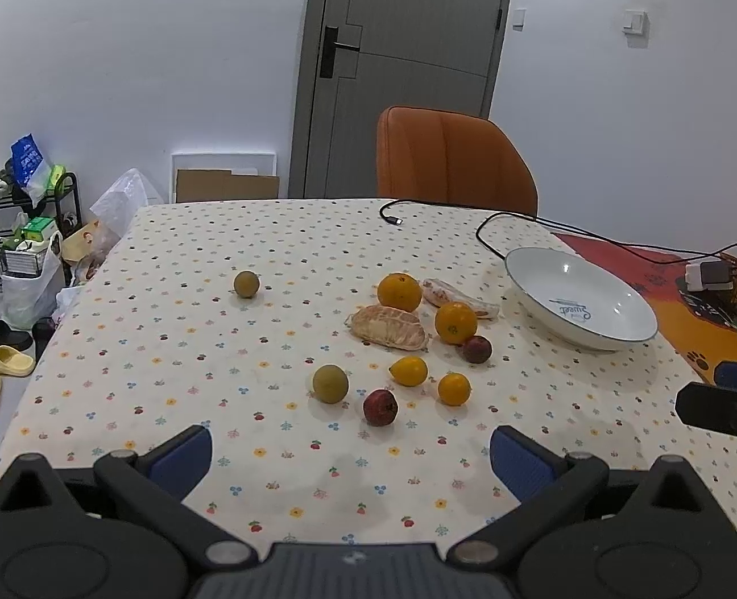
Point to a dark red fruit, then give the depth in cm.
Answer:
[477,350], 36.0 cm

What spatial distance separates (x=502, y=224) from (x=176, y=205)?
536 millimetres

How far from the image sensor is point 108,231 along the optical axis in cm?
148.0

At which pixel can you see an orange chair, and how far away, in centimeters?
[454,158], 89.9 centimeters

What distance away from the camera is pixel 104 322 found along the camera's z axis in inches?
13.24

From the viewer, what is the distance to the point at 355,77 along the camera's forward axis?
1622 mm

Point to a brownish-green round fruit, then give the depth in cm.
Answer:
(330, 384), 29.4 cm

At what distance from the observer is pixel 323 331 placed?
0.374m

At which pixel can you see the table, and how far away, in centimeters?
(176, 359), 31.4 centimeters

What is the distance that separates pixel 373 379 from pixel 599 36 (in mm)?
1435

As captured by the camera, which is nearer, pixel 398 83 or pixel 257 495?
pixel 257 495

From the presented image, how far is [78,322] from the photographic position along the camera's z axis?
1.078ft

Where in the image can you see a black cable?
(478, 231)

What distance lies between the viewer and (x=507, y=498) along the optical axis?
0.243 meters

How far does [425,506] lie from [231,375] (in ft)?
0.566

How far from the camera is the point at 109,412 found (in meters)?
0.254

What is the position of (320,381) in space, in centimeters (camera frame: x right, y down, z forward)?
(-3.4, 5.8, 29.5)

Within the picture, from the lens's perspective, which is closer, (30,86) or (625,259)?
(625,259)

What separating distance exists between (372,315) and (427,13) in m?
1.718

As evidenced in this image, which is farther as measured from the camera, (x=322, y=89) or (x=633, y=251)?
(x=322, y=89)

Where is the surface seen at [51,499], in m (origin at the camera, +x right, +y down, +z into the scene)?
(-0.061, 0.037, 0.057)

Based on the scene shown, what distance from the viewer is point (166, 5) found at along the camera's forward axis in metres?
1.262
